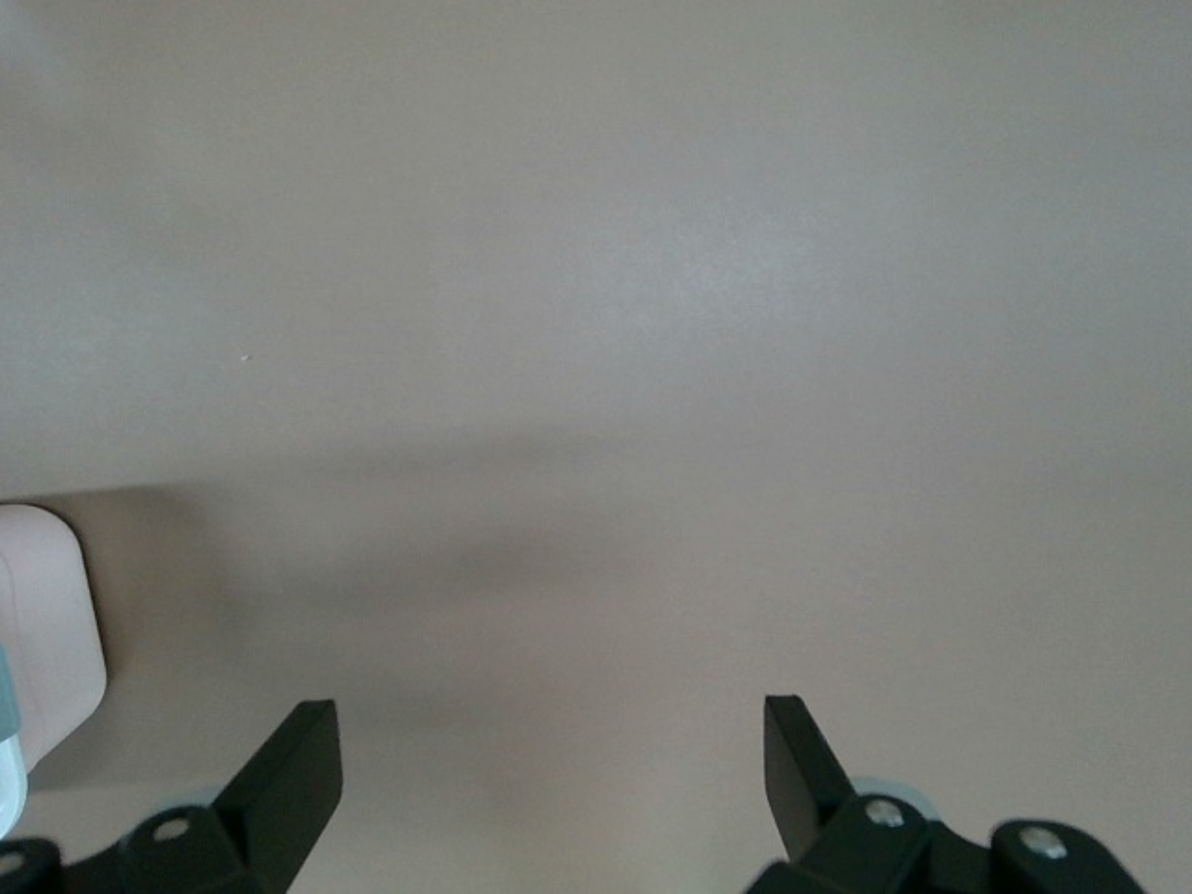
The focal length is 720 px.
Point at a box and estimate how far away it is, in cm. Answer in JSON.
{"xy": [41, 643], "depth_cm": 53.3}
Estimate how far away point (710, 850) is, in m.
0.656
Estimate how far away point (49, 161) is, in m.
0.562
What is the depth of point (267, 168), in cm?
56.4
